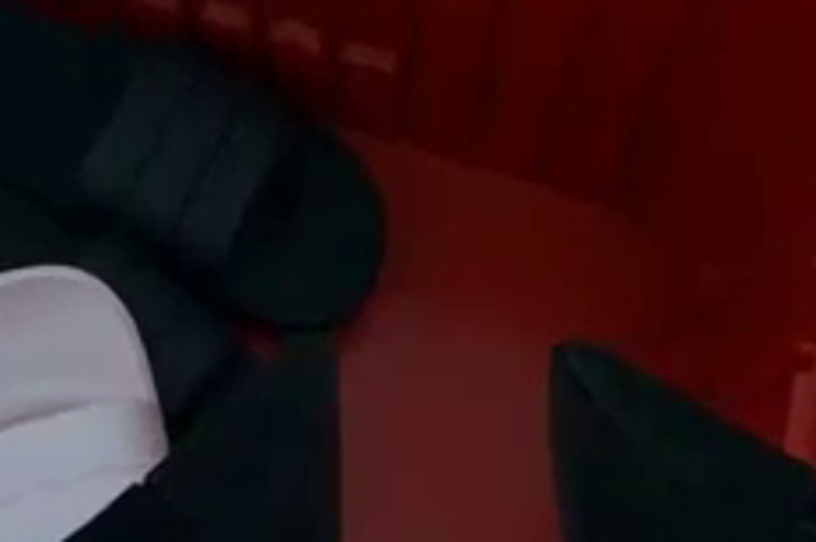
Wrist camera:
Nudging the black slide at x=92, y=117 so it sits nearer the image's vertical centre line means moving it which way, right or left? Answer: Right
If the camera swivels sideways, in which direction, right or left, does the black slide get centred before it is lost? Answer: Left
